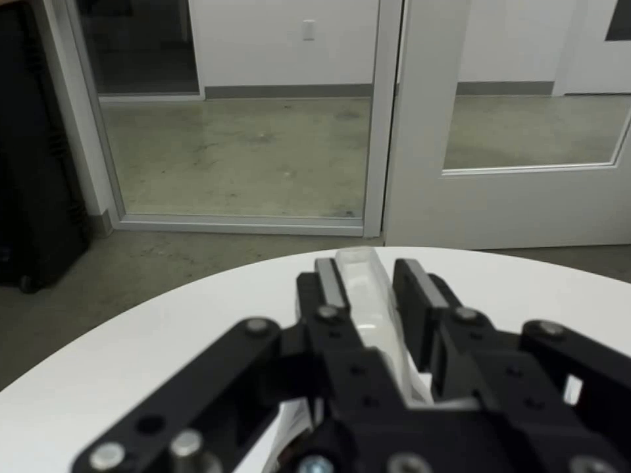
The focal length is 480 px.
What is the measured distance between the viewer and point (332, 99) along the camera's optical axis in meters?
3.03

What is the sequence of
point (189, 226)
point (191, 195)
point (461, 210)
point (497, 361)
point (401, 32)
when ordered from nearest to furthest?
point (497, 361), point (401, 32), point (461, 210), point (189, 226), point (191, 195)

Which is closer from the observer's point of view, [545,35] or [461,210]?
[461,210]

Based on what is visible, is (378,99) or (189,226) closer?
(378,99)

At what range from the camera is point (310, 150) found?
8.261ft

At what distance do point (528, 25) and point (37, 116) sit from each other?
1.91m

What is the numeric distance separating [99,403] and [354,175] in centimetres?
193.5

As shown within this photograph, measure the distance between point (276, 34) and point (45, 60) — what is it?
1.50m

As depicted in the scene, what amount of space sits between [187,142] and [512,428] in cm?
272.9

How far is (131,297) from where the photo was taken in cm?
165.1

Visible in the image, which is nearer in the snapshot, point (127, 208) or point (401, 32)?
point (401, 32)

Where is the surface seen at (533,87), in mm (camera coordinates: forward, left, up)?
(2185, -943, 649)

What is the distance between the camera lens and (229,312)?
0.53 metres

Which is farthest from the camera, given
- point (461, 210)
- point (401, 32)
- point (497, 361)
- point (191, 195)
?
point (191, 195)

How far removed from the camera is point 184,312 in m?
0.53

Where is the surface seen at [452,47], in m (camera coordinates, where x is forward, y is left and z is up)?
(1.459, -0.399, 0.556)

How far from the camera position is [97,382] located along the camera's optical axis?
1.481ft

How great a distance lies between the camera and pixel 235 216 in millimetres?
2009

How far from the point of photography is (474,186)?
172.8 centimetres

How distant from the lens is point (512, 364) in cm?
10.4

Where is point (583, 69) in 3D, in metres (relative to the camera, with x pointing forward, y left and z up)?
(2.072, -1.087, 0.683)

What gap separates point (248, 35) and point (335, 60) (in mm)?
533

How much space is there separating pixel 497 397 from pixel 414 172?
1635mm
